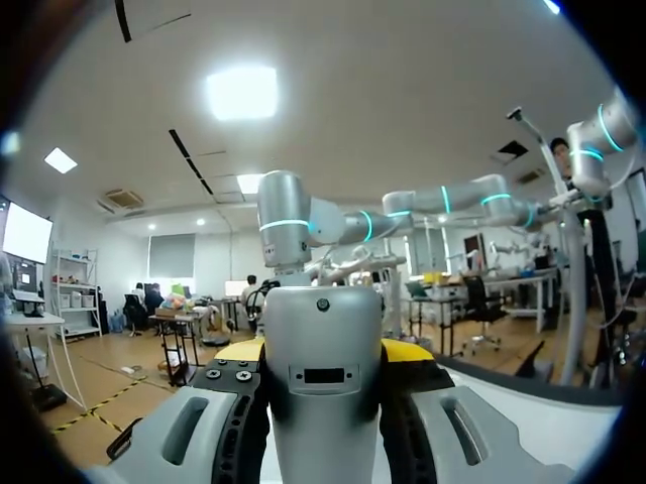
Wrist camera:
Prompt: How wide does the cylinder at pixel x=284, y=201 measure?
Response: 9.6 cm

